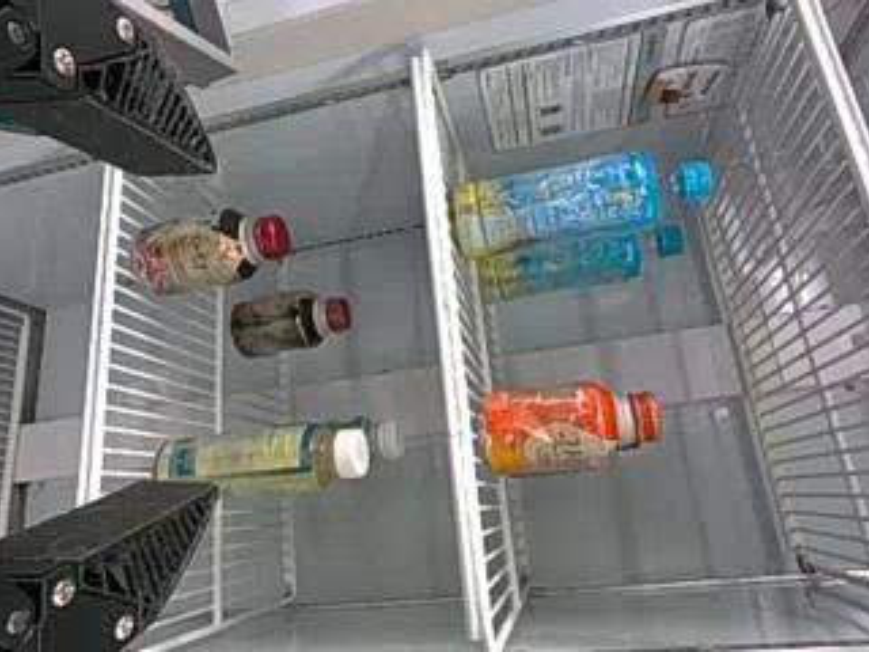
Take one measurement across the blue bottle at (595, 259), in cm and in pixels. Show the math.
Actual span ~ 19.7 cm
Edges: (482, 278), (683, 245)
Span in the image = sqrt((683 - 482)**2 + (278 - 245)**2) = 204 px
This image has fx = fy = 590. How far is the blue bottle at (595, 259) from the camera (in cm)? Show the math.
Distance from the camera = focal length * actual span / span in the image = 590 * 19.7 / 204 = 57.0 cm
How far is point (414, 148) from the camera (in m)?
0.626
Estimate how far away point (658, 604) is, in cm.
54.1
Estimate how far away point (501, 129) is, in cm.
60.9
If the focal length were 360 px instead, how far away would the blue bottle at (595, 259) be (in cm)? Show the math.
Distance from the camera = focal length * actual span / span in the image = 360 * 19.7 / 204 = 34.8 cm
